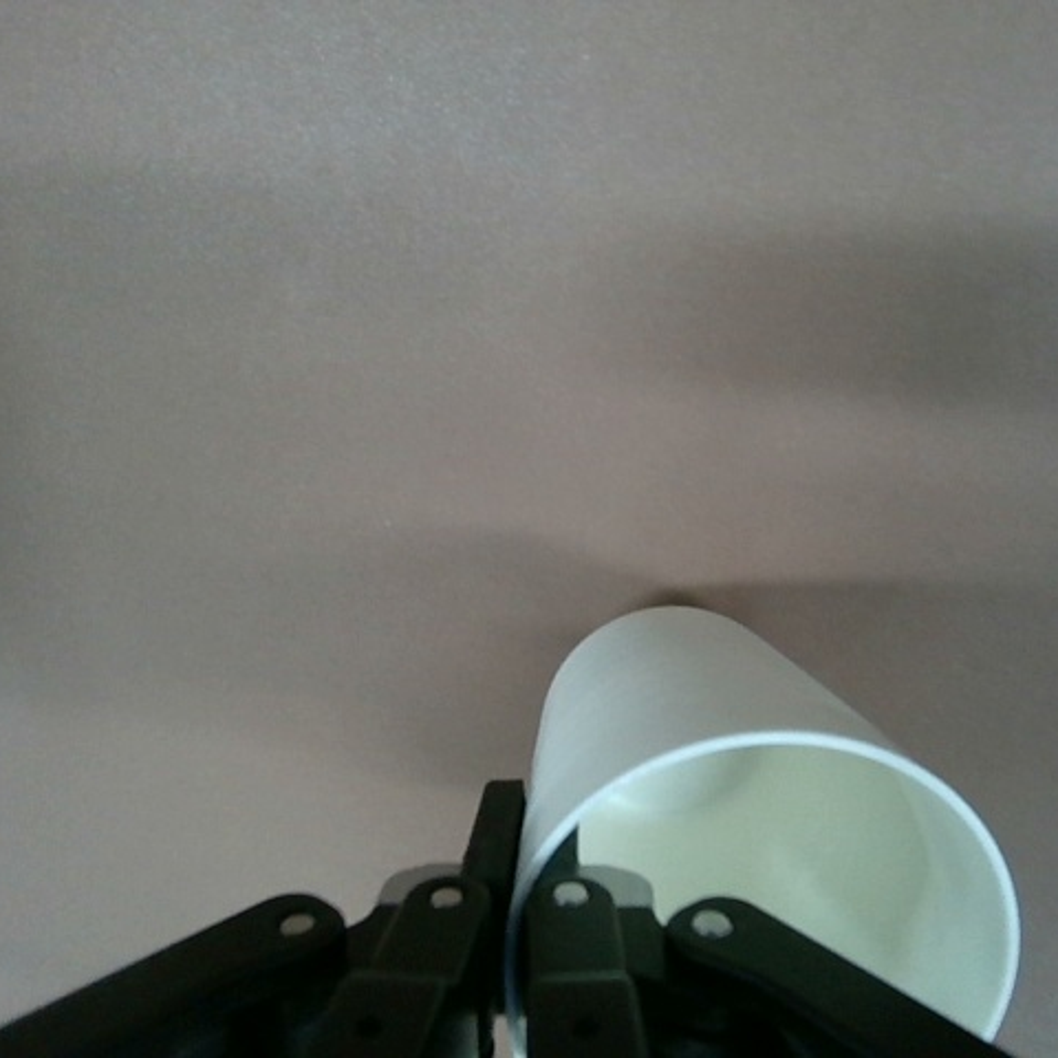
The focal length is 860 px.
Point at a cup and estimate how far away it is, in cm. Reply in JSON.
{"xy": [710, 772], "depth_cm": 21.3}
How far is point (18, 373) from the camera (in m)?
0.216
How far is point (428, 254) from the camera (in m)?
0.188
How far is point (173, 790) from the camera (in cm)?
25.9
